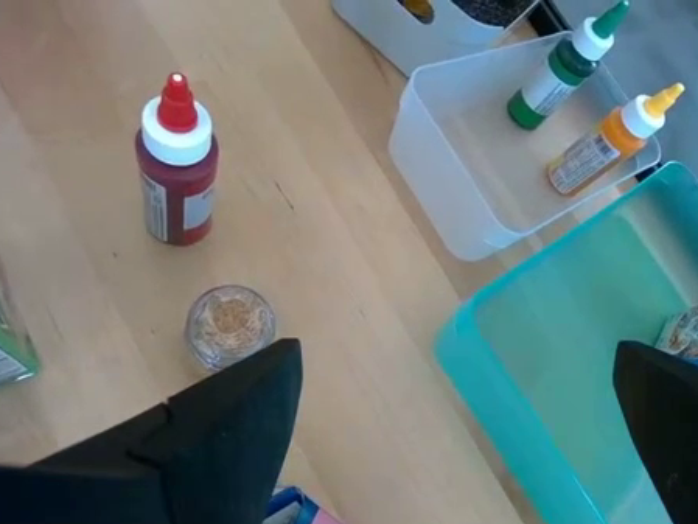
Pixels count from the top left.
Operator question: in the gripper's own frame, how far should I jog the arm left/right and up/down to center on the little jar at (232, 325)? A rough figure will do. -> Move 0.09 m left and 0.04 m down.
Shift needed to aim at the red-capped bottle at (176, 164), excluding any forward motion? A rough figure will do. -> Move 0.11 m left and 0.02 m up.
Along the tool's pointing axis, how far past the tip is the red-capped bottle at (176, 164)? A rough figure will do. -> The red-capped bottle at (176, 164) is 0.12 m ahead.
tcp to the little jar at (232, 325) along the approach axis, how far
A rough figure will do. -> That'd be 0.11 m.
